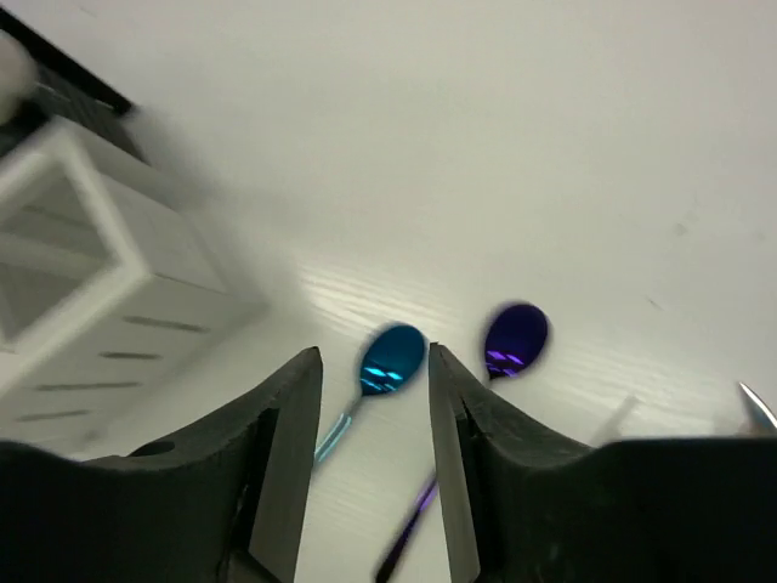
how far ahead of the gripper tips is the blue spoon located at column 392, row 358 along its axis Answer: Roughly 0.095 m
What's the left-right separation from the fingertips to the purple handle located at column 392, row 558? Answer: Right 0.006 m
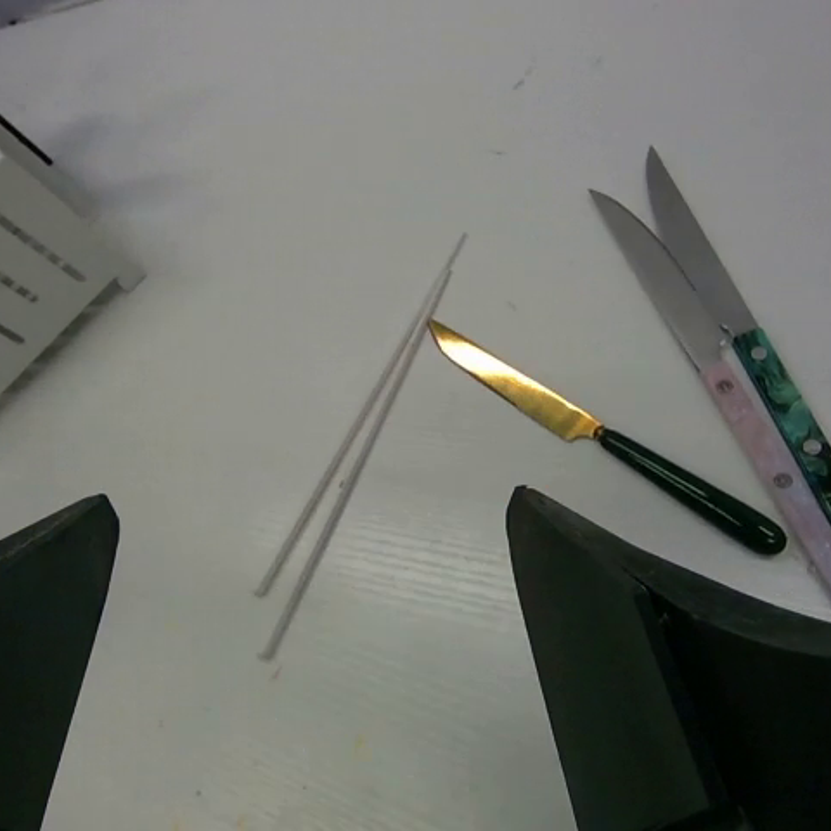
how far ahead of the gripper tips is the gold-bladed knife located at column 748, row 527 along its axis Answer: Roughly 0.059 m
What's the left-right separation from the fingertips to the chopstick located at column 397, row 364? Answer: Right 0.041 m
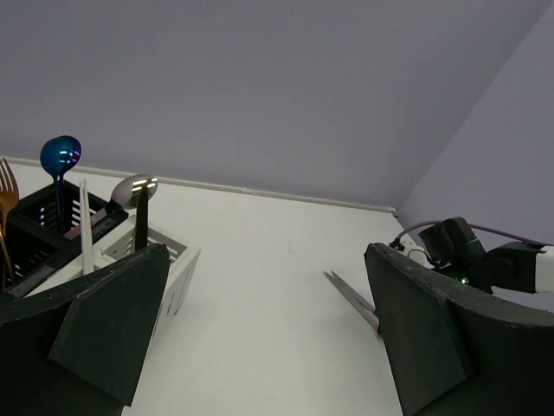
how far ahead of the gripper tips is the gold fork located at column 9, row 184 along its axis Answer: Roughly 0.183 m
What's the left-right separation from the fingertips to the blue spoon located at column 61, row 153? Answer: Left 0.280 m
